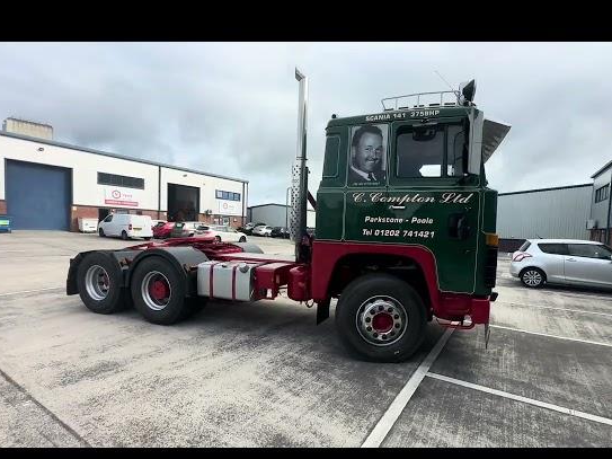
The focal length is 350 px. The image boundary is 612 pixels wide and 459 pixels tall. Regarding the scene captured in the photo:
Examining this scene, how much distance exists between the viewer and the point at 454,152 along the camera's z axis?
4.14 meters

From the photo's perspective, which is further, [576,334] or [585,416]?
[576,334]

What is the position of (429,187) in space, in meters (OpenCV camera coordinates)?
(1.48, -0.50, 4.22)

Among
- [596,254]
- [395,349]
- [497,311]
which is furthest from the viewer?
[596,254]

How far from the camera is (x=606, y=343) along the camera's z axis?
5.56 metres

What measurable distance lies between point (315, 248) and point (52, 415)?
10.5 feet

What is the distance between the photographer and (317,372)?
4.09 m

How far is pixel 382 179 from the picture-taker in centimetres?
447

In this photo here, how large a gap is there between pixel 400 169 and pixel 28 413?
14.7 ft

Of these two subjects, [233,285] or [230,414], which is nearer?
[230,414]

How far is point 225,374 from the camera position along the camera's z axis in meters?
3.95

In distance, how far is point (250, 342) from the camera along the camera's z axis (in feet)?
16.8

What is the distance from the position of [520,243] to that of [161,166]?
119 feet

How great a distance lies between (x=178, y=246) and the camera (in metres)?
6.50

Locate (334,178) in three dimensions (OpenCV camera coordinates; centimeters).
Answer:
(38, -67, 470)

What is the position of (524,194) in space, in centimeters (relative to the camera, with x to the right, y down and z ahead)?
(1884, -300, 3025)

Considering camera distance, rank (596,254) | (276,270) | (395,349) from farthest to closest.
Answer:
(596,254)
(276,270)
(395,349)

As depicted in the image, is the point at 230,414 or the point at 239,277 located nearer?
the point at 230,414

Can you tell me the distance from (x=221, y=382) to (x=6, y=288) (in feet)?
26.1

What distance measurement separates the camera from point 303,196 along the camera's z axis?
5.13m

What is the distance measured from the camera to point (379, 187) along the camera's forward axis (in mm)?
4461

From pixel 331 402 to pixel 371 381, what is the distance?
0.69 meters

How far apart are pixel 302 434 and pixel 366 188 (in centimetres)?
288
